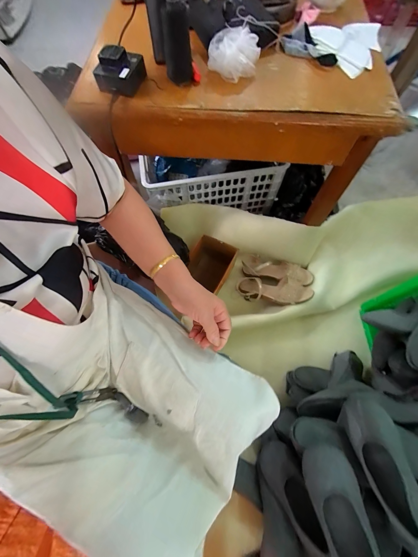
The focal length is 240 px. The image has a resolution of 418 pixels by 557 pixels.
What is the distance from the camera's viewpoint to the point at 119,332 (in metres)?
0.417

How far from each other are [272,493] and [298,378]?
0.293 metres

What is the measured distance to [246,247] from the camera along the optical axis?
89.4 centimetres

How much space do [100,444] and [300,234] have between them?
2.403 ft

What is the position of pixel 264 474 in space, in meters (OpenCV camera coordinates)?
(0.147, 0.521, 0.647)

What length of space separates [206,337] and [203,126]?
1.330 ft

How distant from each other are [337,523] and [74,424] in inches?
21.23

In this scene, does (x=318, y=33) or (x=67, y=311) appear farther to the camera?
(x=318, y=33)

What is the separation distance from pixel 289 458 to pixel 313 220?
65.2cm

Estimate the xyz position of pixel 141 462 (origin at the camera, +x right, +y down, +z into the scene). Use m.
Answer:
(-0.104, 0.284, 0.375)

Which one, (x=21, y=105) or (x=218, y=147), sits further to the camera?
(x=218, y=147)

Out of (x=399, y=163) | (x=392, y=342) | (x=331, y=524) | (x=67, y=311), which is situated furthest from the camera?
(x=399, y=163)

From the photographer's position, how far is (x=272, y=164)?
2.584ft

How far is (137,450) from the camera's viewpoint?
38.9cm

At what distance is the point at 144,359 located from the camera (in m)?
0.406

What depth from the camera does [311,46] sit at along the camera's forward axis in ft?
1.670

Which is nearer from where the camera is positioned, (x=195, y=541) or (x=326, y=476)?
(x=195, y=541)

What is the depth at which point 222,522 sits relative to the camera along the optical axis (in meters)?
0.670

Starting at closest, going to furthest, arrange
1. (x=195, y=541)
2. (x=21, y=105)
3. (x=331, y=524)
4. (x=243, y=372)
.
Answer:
(x=21, y=105) → (x=195, y=541) → (x=243, y=372) → (x=331, y=524)

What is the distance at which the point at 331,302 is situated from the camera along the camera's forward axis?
874 millimetres

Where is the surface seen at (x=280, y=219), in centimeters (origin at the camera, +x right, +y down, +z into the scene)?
(23.3, -19.3, 79.2)

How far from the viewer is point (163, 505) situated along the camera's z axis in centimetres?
33.8

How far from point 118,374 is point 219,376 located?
0.569ft
